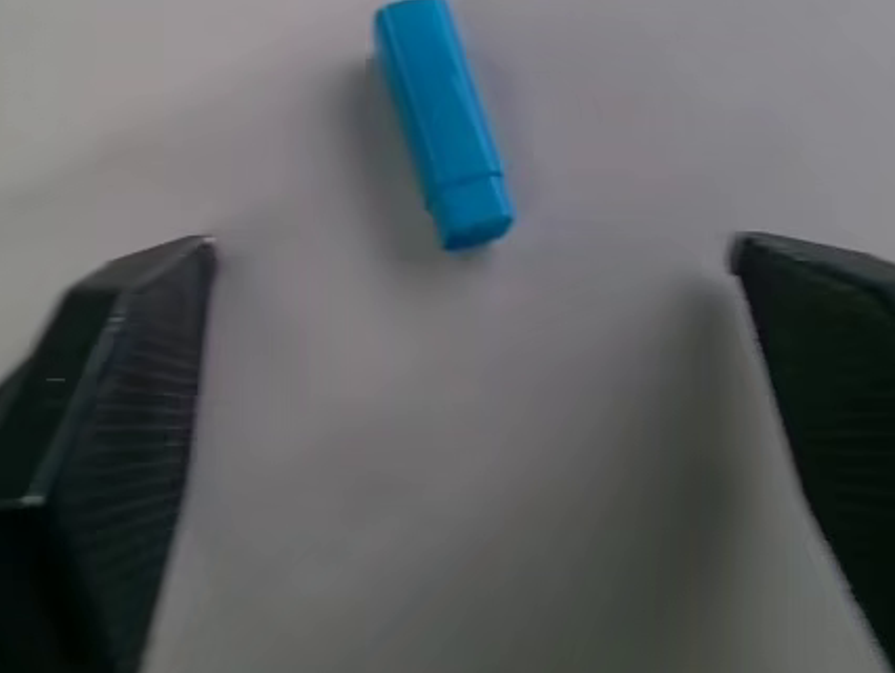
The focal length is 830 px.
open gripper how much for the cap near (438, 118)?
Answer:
about 0.011 m
